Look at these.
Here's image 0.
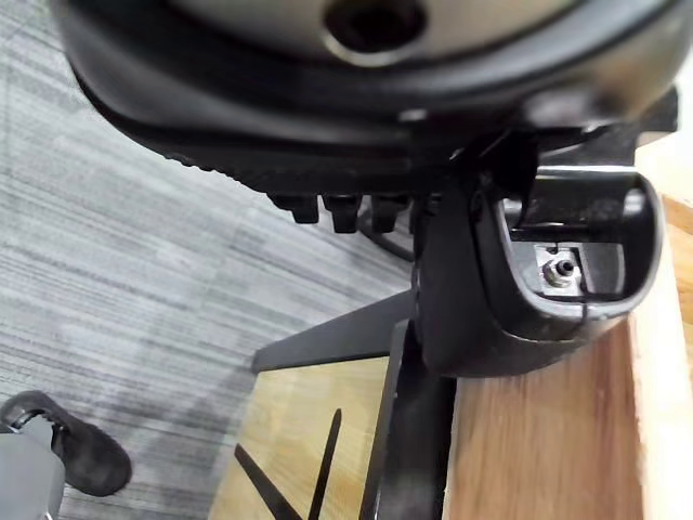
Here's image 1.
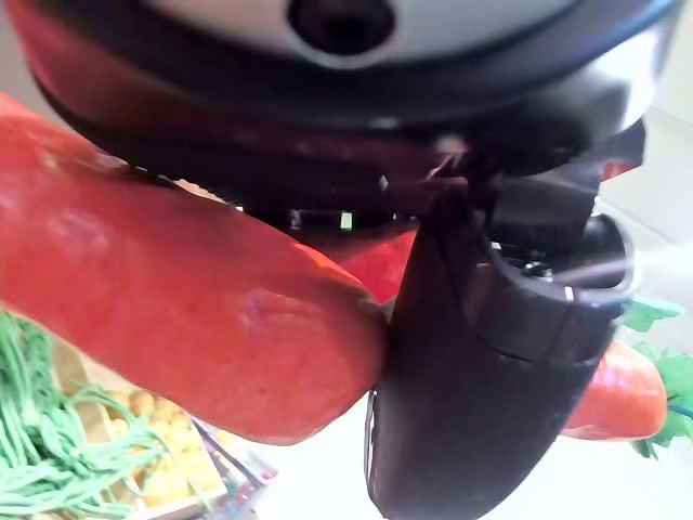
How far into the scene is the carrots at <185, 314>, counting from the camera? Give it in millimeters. 64
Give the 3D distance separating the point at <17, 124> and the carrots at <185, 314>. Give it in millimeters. 52
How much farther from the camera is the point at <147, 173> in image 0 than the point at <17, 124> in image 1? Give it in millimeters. 575
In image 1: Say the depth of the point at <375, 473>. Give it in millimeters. 79
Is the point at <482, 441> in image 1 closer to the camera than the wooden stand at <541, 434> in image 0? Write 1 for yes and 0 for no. 1
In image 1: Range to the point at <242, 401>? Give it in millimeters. 67
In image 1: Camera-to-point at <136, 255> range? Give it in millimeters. 62
